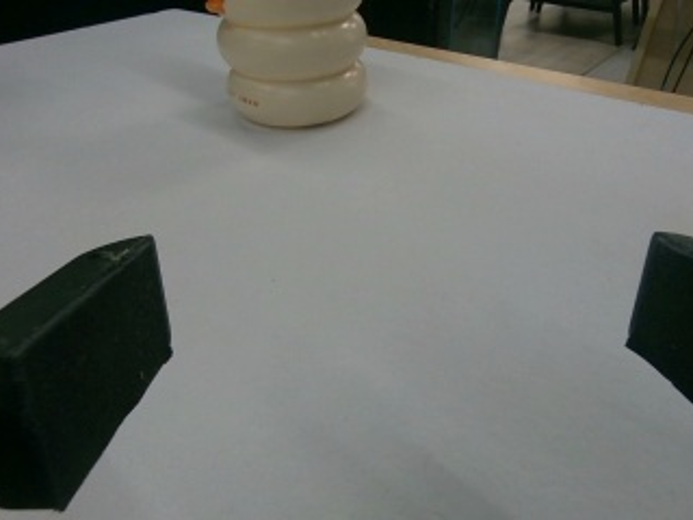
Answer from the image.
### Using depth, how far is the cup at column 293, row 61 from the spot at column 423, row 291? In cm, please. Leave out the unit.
18.3

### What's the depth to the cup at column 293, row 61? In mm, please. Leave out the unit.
298

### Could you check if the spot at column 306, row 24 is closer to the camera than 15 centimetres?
no

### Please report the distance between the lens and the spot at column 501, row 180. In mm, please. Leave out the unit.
267

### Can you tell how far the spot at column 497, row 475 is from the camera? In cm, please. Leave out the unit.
13.6

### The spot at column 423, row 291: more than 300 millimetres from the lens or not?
no

